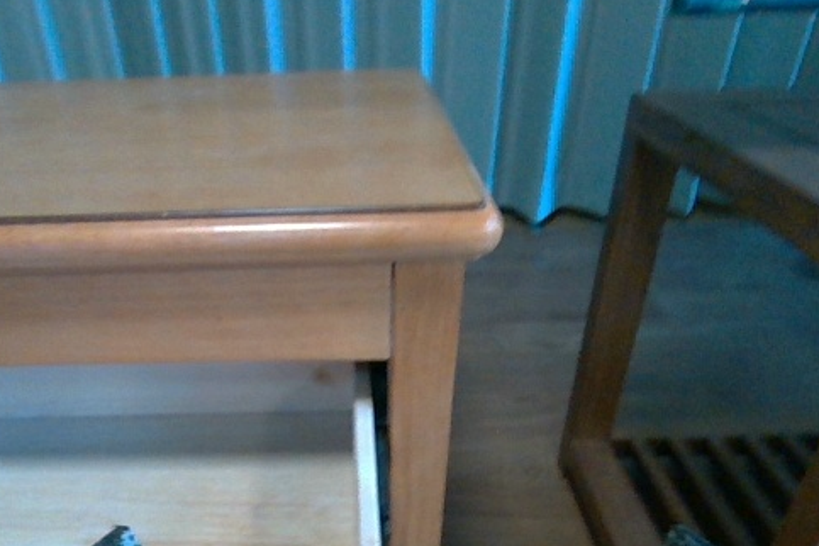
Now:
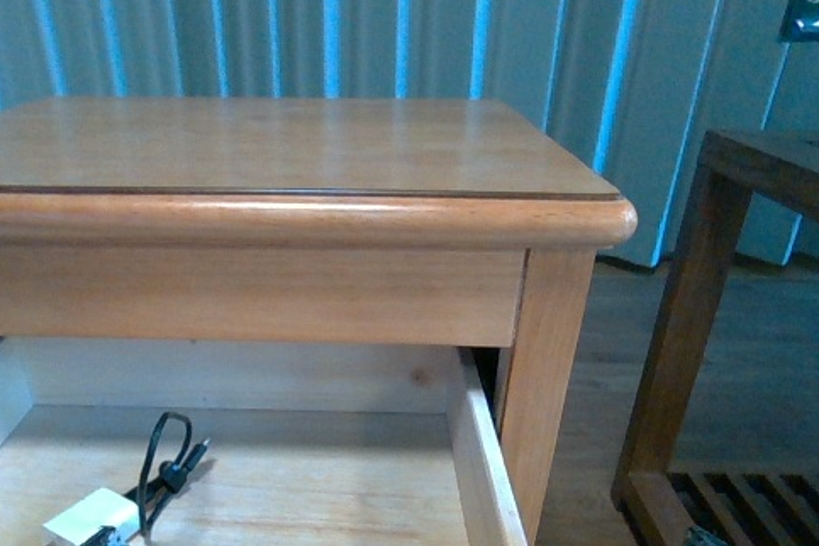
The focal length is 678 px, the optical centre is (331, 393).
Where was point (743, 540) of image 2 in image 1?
[679, 506]
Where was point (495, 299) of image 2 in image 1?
[367, 313]
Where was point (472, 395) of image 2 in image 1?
[359, 406]
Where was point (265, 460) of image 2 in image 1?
[165, 471]
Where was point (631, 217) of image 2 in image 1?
[495, 228]
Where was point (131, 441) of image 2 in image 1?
[32, 457]
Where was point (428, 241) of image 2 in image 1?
[284, 261]
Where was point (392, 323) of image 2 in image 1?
[263, 340]
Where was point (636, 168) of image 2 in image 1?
[596, 116]
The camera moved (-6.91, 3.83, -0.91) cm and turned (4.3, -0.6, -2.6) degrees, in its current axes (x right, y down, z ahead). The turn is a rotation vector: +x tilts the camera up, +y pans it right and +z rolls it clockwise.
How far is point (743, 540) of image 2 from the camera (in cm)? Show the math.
Match in image 1: (679, 506)
Lens distortion: small
With the camera's turn undone = (679, 506) rotated by (-4.3, 0.6, 2.6) degrees = (687, 576)
Shift in x = 687 - 743 = -56 px
Pixels from centre = 687 - 331 = 356 px
Depth = (focal length * move right - pixels from centre * move ahead) / shift = (678 * (-6.91) - 356 * (-0.91)) / (-56) = (-4684.98 - (-323.96)) / (-56) = -4361.02 / (-56) = 77.9 cm
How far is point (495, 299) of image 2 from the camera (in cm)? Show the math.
Match in image 1: (367, 313)
Lens distortion: small
With the camera's turn undone = (367, 313) rotated by (-4.3, 0.6, 2.6) degrees = (376, 366)
Shift in x = 376 - 495 = -119 px
Pixels from centre = 376 - 331 = 45 px
Depth = (focal length * move right - pixels from centre * move ahead) / shift = (678 * (-6.91) - 45 * (-0.91)) / (-119) = (-4684.98 - (-40.95)) / (-119) = -4644.03 / (-119) = 39.0 cm
